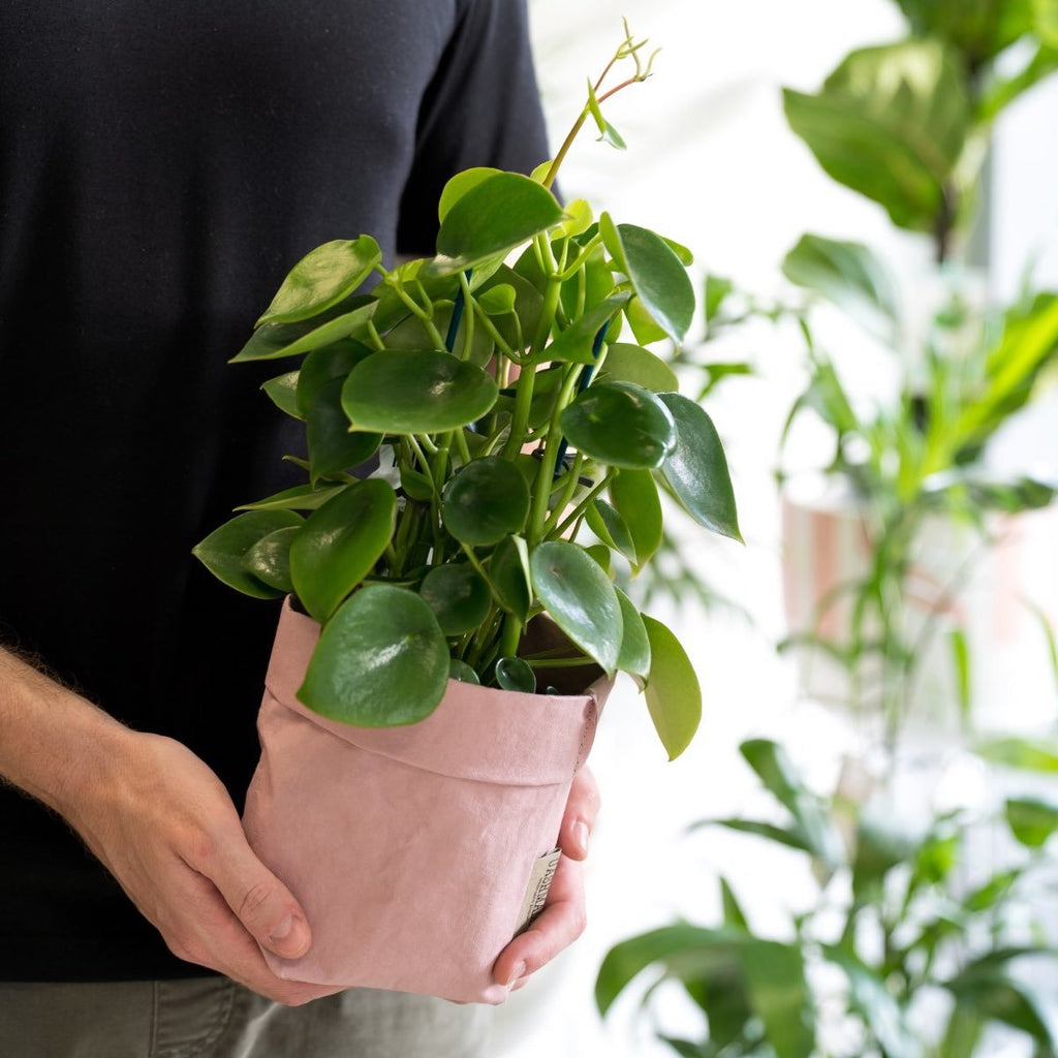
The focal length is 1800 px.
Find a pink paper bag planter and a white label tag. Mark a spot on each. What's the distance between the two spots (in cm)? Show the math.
Pink paper bag planter: pixel (411, 826), depth ≈ 71.5 cm
White label tag: pixel (537, 888), depth ≈ 78.2 cm
Gap across the image ≈ 6.3 cm
Depth gap = 78.2 − 71.5 = 6.7 cm
Total distance = √(gap across the image² + depth gap²) = √(6.3² + 6.7²) = 9.2 cm
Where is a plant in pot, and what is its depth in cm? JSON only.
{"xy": [461, 558], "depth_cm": 73.2}
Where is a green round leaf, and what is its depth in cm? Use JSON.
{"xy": [415, 393], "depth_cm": 67.0}
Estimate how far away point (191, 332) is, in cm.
90.9
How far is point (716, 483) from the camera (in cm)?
71.1
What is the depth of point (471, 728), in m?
0.70
